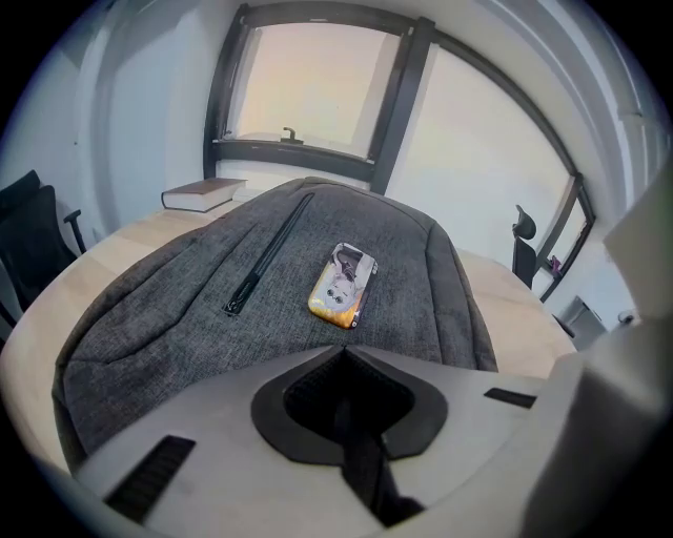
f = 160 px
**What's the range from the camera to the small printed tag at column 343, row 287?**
13.2 centimeters

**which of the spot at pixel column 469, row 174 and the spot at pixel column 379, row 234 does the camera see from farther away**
the spot at pixel column 469, row 174

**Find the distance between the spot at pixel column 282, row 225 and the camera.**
15.1 centimeters

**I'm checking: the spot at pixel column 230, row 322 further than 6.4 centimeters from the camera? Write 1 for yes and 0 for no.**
1

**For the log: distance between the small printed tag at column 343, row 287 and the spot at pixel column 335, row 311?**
2.1 centimeters

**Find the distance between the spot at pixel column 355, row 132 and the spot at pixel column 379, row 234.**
74.6 centimeters

